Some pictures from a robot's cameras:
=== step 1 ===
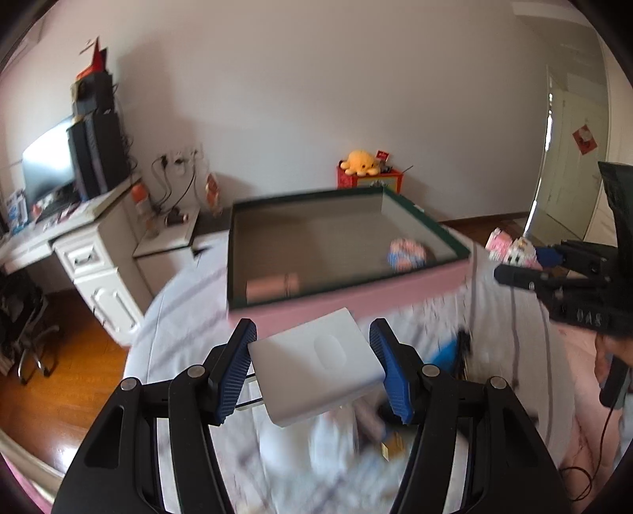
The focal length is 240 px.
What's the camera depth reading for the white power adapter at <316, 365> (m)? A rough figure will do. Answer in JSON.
{"answer_m": 0.09}

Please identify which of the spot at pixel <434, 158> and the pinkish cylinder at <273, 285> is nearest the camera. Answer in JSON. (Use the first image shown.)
{"answer": "pinkish cylinder at <273, 285>"}

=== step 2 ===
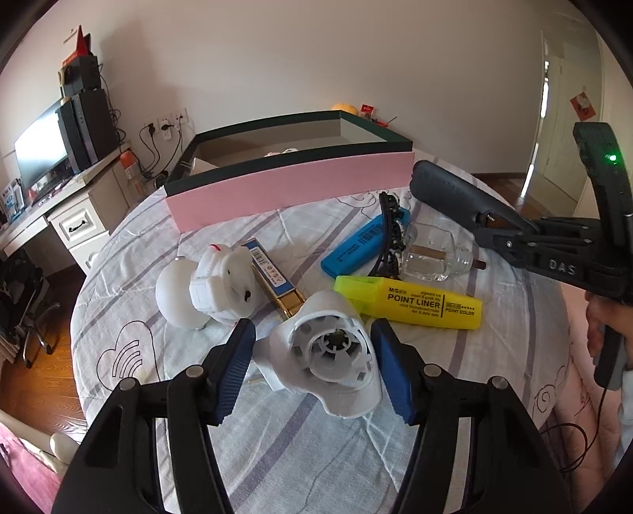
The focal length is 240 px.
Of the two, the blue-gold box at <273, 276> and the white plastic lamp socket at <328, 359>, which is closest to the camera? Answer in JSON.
{"answer": "white plastic lamp socket"}

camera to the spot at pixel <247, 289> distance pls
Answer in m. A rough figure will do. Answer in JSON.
{"answer_m": 0.15}

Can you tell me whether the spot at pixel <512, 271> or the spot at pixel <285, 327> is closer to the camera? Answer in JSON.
{"answer": "spot at pixel <285, 327>"}

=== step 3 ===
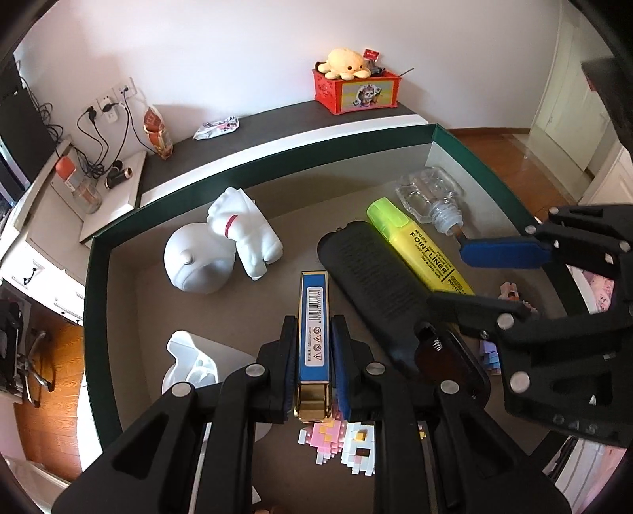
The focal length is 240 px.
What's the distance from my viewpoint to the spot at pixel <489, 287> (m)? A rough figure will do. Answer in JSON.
{"answer_m": 0.14}

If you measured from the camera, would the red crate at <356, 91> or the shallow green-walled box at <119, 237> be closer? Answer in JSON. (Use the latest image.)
{"answer": "shallow green-walled box"}

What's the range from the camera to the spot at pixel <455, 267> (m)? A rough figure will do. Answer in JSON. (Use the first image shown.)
{"answer_m": 0.25}

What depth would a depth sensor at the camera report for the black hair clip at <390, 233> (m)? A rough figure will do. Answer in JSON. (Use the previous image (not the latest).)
{"answer_m": 0.18}

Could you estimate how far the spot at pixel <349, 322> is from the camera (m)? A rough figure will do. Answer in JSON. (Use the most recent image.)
{"answer_m": 0.14}

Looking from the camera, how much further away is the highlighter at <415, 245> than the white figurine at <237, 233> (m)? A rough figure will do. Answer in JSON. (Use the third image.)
{"answer_m": 0.03}

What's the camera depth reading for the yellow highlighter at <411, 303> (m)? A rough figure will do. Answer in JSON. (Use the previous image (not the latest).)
{"answer_m": 0.14}

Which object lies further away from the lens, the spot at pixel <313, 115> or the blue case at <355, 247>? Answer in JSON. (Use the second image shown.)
{"answer": "spot at pixel <313, 115>"}

